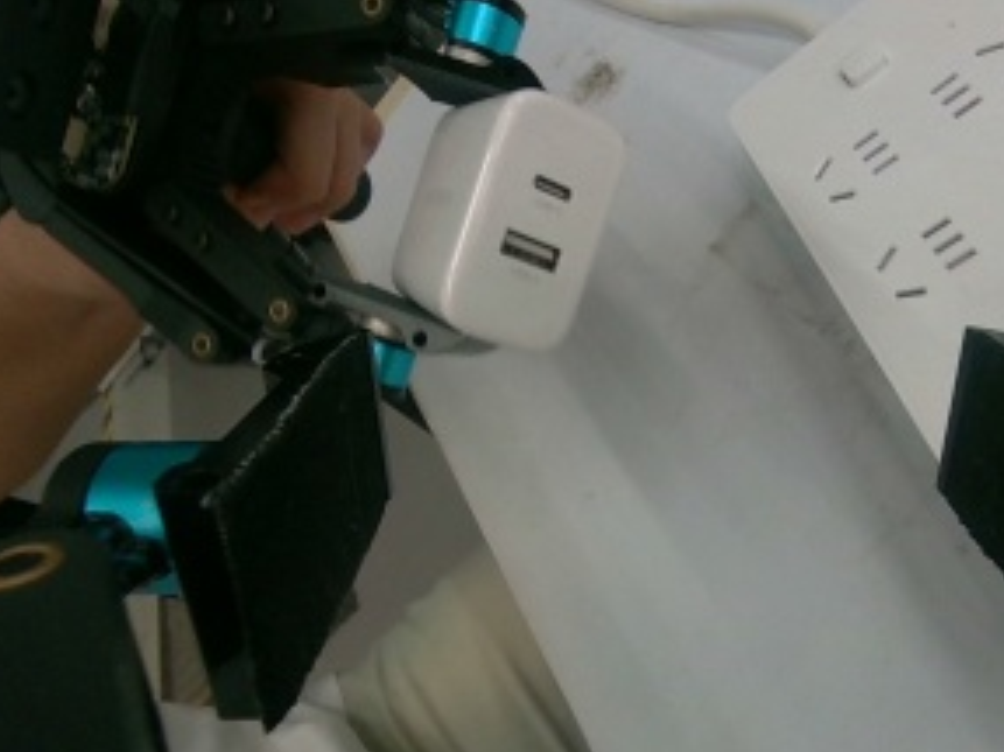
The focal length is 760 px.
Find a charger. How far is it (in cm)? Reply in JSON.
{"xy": [515, 190], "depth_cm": 15.5}
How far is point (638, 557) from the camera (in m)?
0.249
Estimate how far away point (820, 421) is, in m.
0.227
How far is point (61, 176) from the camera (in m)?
0.178
